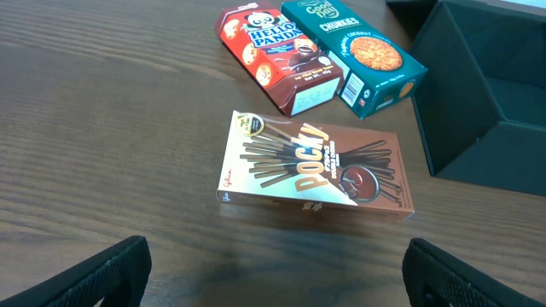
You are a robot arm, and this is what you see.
The direction the teal cardboard cookie box at (384, 73) must move sideways to be horizontally centred in the image is left.
In this picture, the Hello Panda box at (293, 71) is positioned, with respect to the teal cardboard cookie box at (384, 73), to the left.
best vertical move in the frame to get closer to the Hello Panda box at (293, 71): up
